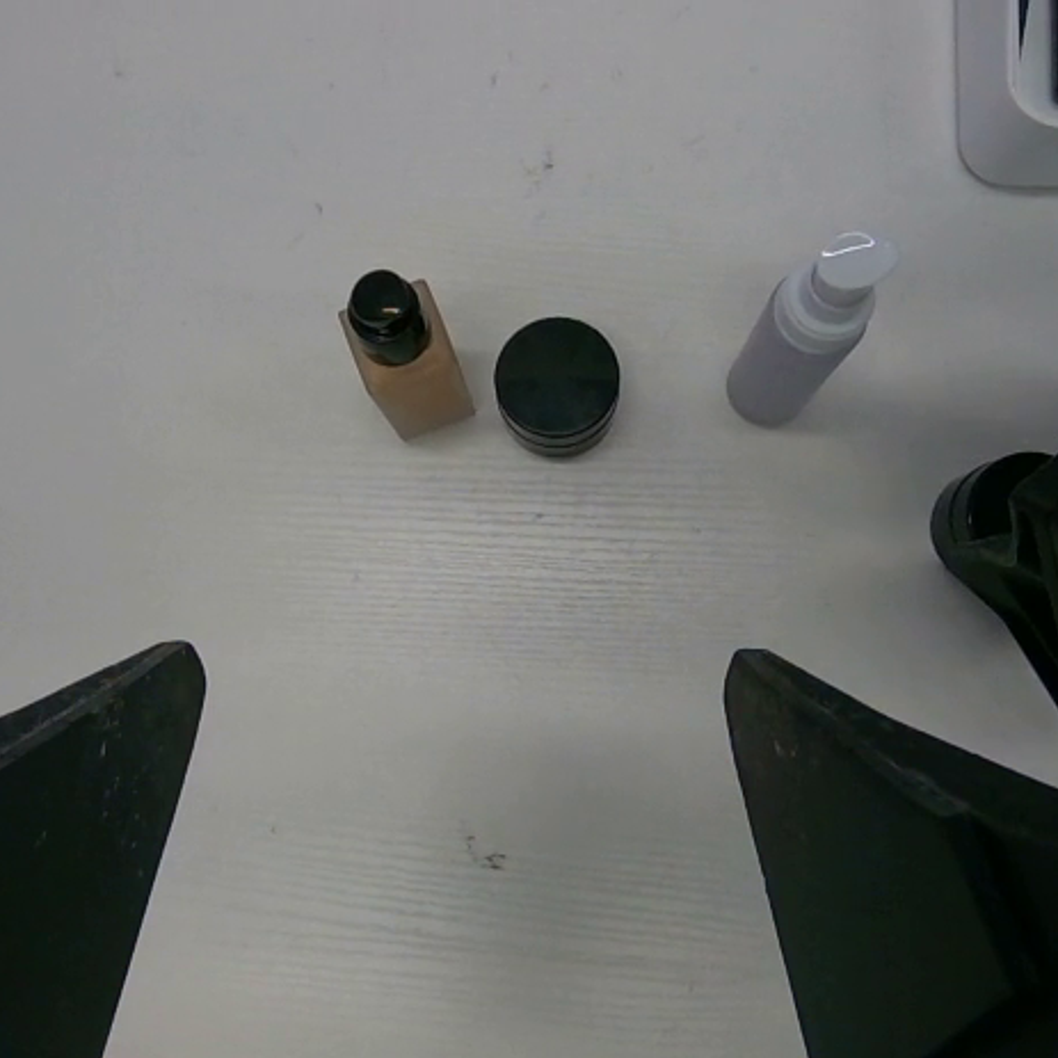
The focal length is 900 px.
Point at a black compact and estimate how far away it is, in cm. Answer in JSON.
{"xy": [558, 375], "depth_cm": 31.5}
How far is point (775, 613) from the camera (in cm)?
33.1
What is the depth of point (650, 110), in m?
0.359
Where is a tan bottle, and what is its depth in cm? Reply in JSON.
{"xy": [396, 330], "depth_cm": 26.4}
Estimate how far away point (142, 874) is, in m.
0.127
